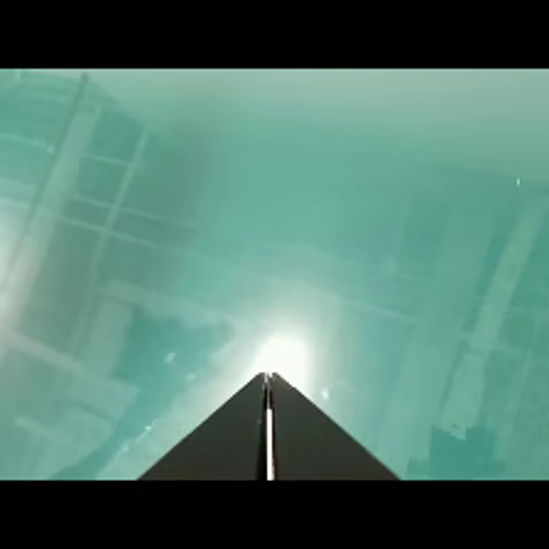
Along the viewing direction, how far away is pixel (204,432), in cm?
roughly 12.4 cm
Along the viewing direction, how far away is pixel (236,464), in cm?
roughly 11.0 cm
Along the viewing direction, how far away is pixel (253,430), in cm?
roughly 12.7 cm
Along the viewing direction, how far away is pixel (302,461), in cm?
roughly 11.8 cm
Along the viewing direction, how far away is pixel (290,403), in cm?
roughly 14.4 cm
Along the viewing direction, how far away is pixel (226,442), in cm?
roughly 12.0 cm
